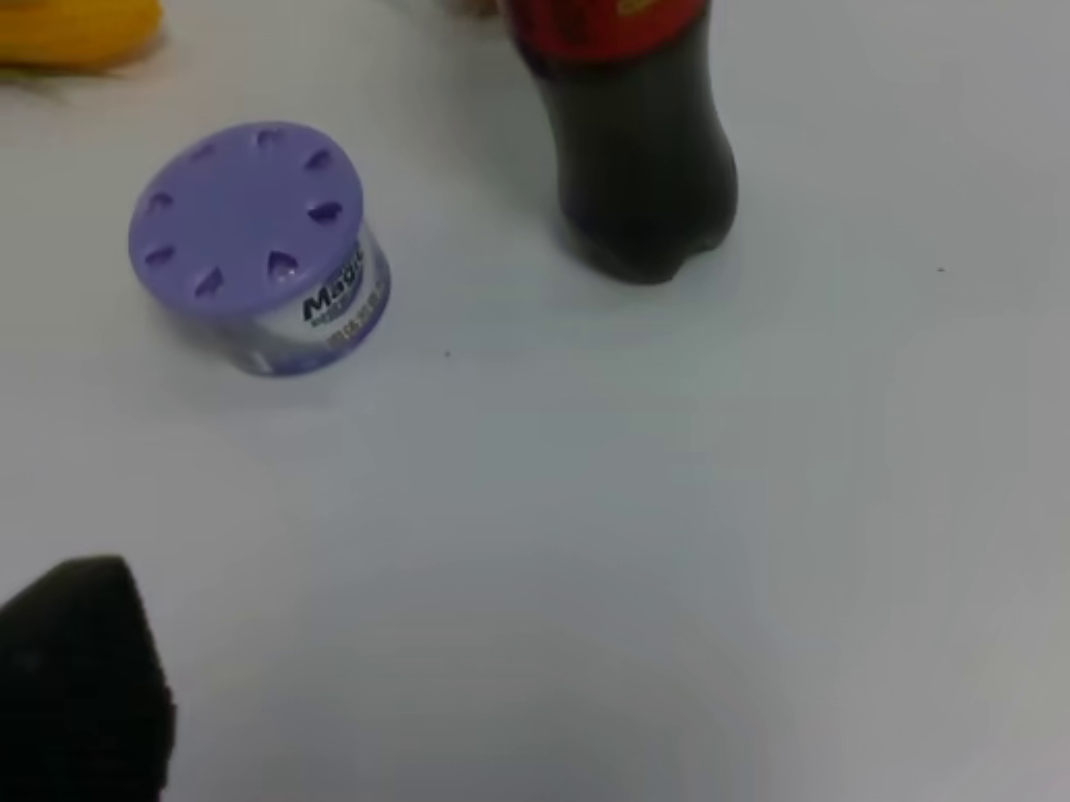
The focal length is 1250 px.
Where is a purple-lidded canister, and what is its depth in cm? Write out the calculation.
Location: (251, 243)
Edges: (216, 133), (296, 372)
Apparent size = √((296 - 216)² + (372 - 133)²) = 252 px
Actual size ≈ 8.9 cm
Distance = focal length · actual size / apparent size = 1250 · 8.9 / 252 = 44.1 cm
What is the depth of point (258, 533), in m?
0.414
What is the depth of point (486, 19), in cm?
54.8
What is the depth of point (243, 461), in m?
0.432
